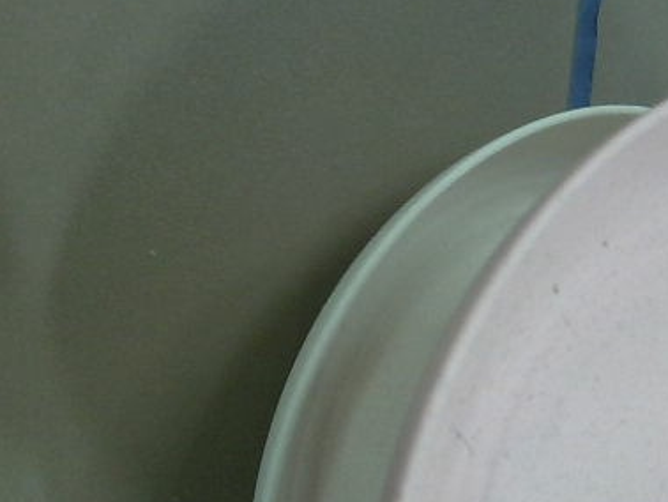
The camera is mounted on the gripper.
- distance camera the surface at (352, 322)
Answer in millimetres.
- 207 mm
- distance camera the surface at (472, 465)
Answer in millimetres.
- 191 mm
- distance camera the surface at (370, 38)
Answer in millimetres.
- 214 mm
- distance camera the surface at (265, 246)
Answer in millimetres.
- 205 mm
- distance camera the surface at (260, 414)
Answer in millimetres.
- 209 mm
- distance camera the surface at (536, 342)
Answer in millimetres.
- 196 mm
